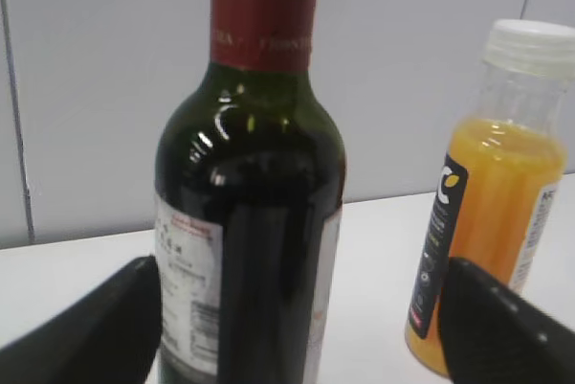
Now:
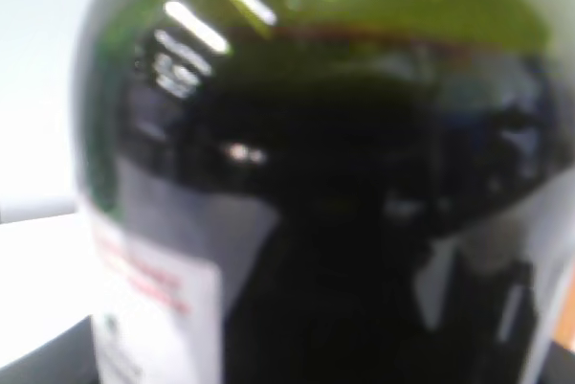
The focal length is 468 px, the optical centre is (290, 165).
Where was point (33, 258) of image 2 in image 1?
[67, 267]
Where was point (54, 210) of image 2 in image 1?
[81, 229]
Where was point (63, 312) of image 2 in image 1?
hidden
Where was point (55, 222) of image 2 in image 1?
[83, 239]
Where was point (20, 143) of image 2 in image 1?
[59, 173]
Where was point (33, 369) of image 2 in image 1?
on the gripper
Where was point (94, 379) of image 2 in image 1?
on the gripper
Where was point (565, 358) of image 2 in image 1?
on the gripper
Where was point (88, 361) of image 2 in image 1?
on the gripper
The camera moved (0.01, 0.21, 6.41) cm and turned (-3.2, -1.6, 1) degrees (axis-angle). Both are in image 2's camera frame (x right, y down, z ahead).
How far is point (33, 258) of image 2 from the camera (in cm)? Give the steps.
In image 1: (67, 267)
Lens distortion: small
Corrected for the turn = (67, 267) rotated by (3.2, 1.6, -1) degrees = (87, 242)
Shift in x = 87 - 33 = 54 px
Pixels from centre = 87 - 290 = -203 px
Depth = (focal length * move right - pixels from centre * move ahead) / shift = (468 * 0.01 - (-203) * 6.41) / 54 = (4.68 - (-1301.23)) / 54 = 1305.91 / 54 = 24.2 cm
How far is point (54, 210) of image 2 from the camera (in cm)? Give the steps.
In image 1: (81, 229)
Lens distortion: small
Corrected for the turn = (81, 229) rotated by (3.2, 1.6, -1) degrees = (99, 205)
Shift in x = 99 - 54 = 45 px
Pixels from centre = 99 - 290 = -191 px
Depth = (focal length * move right - pixels from centre * move ahead) / shift = (468 * 0.01 - (-191) * 6.41) / 45 = (4.68 - (-1224.31)) / 45 = 1228.99 / 45 = 27.3 cm
